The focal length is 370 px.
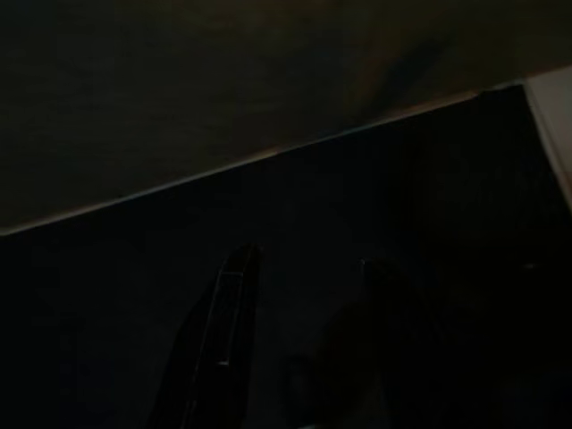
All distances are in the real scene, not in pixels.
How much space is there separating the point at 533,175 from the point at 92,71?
2.595 ft

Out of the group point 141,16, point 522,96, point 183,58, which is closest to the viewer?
point 141,16

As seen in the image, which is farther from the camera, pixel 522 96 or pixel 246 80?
pixel 522 96

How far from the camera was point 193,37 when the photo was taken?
303 mm

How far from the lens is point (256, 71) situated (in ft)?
1.24

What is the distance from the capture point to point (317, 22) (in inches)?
12.91

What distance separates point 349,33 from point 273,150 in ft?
1.19

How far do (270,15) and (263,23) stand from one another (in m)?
0.01

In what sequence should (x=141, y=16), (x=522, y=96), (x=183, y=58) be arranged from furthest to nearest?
(x=522, y=96) → (x=183, y=58) → (x=141, y=16)

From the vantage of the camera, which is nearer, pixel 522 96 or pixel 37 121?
pixel 37 121

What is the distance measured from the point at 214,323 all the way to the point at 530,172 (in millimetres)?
839

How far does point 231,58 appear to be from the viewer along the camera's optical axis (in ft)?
1.13

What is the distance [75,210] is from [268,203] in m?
0.39

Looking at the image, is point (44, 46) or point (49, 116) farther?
point (49, 116)

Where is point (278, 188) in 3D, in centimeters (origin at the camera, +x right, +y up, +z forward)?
(-2.2, 5.0, 71.9)

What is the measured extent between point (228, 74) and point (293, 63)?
0.230ft

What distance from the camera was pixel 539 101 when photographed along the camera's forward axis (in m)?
0.74

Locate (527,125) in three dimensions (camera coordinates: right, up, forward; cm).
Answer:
(49.2, 18.2, 74.4)

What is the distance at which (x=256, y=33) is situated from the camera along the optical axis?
0.32 meters

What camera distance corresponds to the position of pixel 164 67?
0.33m

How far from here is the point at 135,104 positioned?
376 millimetres

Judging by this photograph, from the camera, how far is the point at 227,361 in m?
0.07

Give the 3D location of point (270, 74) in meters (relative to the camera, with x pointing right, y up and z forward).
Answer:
(-0.021, 0.151, 0.393)
